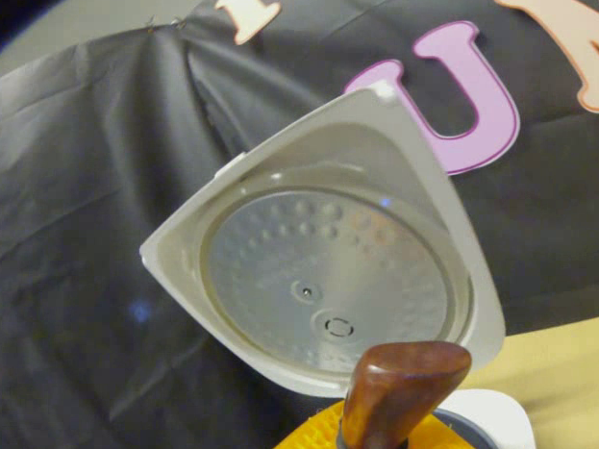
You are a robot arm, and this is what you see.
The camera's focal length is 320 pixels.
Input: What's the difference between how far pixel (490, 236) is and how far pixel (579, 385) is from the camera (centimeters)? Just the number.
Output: 25.8
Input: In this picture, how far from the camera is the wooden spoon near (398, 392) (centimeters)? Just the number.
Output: 6.2
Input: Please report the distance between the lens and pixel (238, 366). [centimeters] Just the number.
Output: 70.3
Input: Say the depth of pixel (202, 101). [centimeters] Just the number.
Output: 78.4
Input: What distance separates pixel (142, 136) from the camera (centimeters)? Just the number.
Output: 75.2
